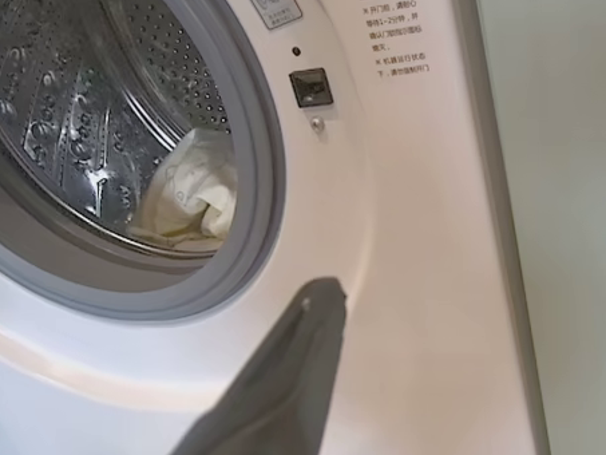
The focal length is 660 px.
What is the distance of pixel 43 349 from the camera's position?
0.64 metres

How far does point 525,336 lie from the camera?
41.7 centimetres

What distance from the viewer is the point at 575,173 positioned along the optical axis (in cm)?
33.4

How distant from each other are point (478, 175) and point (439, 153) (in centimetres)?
2.5

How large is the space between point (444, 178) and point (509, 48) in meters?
0.09

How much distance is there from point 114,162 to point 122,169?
0.036ft

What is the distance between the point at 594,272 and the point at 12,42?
0.60m

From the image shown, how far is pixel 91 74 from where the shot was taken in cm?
80.2

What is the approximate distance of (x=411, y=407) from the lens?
1.574ft

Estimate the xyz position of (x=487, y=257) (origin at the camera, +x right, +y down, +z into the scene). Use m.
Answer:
(0.109, 0.019, 0.384)

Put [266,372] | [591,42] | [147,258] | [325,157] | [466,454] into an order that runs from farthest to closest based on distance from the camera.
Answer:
[147,258] → [466,454] → [325,157] → [591,42] → [266,372]

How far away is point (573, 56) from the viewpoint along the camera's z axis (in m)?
0.30

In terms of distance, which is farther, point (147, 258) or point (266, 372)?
point (147, 258)

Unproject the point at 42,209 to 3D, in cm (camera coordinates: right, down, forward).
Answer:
(-21.6, -1.6, 63.0)

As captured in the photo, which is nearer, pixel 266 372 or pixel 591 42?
pixel 266 372

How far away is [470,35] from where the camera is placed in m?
0.33

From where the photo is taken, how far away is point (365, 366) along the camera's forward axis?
0.47 m

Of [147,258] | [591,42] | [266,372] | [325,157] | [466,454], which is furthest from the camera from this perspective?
[147,258]

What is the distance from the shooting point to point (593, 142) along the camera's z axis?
0.32 meters

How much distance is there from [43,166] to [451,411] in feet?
1.41

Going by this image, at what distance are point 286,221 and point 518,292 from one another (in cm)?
16.1

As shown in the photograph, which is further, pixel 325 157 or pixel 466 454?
pixel 466 454

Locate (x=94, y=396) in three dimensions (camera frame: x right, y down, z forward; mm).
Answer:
(-172, 144, 623)
